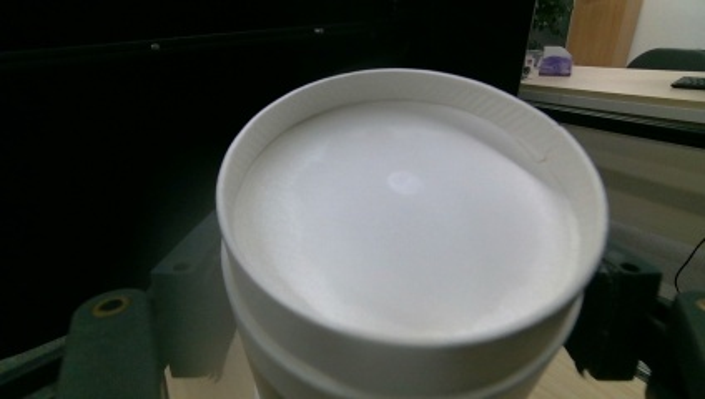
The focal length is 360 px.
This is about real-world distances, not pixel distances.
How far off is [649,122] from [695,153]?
14.23 inches

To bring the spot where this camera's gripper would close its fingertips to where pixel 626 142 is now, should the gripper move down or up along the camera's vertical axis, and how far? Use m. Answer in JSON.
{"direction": "up", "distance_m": 0.227}

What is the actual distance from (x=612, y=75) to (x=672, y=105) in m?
0.506

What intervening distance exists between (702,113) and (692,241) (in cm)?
47.1

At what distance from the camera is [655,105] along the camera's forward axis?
1.222 m

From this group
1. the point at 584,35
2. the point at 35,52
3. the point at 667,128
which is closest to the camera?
the point at 35,52

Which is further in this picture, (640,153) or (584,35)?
(584,35)

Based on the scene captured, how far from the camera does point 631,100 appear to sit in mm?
1277

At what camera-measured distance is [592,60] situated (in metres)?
3.370

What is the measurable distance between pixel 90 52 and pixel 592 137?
5.341ft

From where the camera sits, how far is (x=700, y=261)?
1.296 metres

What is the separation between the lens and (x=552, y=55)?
5.473ft

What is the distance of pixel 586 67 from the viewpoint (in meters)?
1.855

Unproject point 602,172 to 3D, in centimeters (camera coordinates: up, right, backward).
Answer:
(11.4, 101.4, -144.3)

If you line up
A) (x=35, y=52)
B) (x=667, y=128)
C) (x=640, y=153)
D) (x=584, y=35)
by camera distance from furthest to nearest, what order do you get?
(x=584, y=35) > (x=640, y=153) > (x=667, y=128) > (x=35, y=52)

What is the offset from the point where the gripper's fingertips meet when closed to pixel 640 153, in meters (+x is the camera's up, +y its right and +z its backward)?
(0.180, 1.060, -1.206)

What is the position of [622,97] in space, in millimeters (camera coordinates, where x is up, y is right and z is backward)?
(376, 989, -1303)

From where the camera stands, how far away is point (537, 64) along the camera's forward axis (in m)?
1.729

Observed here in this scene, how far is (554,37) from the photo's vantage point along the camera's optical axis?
353.5 cm

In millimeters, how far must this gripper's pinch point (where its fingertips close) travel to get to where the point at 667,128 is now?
1179

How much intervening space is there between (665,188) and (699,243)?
0.218 meters

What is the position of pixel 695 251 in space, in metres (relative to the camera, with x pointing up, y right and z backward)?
(-0.185, 1.237, -1.287)

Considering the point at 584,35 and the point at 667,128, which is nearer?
the point at 667,128

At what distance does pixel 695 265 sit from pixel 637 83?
2.380 feet

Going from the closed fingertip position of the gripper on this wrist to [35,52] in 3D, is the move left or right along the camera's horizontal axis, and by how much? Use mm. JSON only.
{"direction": "left", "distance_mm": 534}

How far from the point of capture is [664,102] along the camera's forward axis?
3.996 feet
